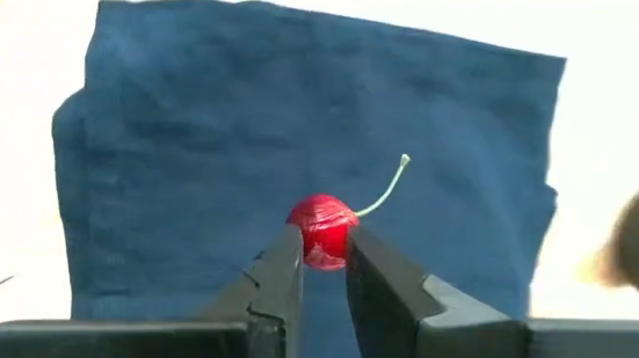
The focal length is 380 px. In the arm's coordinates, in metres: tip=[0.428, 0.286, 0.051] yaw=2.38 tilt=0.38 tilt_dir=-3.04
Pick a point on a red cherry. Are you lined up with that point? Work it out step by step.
Red cherry: pixel (322, 231)
Going straight down, the gripper lands at: (329, 245)
Gap right in the picture ≈ -0.003 m
Gap up in the picture ≈ 0.005 m
Picture right, in the arm's axes = (cos(yaw), sin(yaw)) = (cos(2.38), sin(2.38)) = (-0.724, 0.690)
Picture up, in the arm's axes = (-sin(yaw), cos(yaw)) = (-0.690, -0.724)
Move = gap right * picture right + gap up * picture up = -0.003 * (-0.724, 0.690) + 0.005 * (-0.690, -0.724) = (-0.001, -0.006) m
Goal = tip + move = (0.428, 0.286) + (-0.001, -0.006) = (0.427, 0.280) m
Length of the move = sqrt((-0.001)^2 + (-0.006)^2) = 0.006 m
Lined up (within 0.02 m)? 0.006 < 0.02, so yes
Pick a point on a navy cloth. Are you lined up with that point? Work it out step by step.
Navy cloth: pixel (304, 141)
Going straight down, the gripper lands at: (329, 245)
Gap right in the picture ≈ 0.006 m, ignoring height (the point only appears left of the landing spot because of the viewpoint)
Gap up in the picture ≈ 0.032 m
Picture right, in the arm's axes = (cos(yaw), sin(yaw)) = (cos(2.38), sin(2.38)) = (-0.724, 0.690)
Picture up, in the arm's axes = (-sin(yaw), cos(yaw)) = (-0.690, -0.724)
Move = gap right * picture right + gap up * picture up = 0.006 * (-0.724, 0.690) + 0.032 * (-0.690, -0.724) = (-0.026, -0.019) m
Goal = tip + move = (0.428, 0.286) + (-0.026, -0.019) = (0.402, 0.267) m
Length of the move = sqrt((-0.026)^2 + (-0.019)^2) = 0.032 m
Lined up (within 0.02 m)? 0.032 >= 0.02, so no
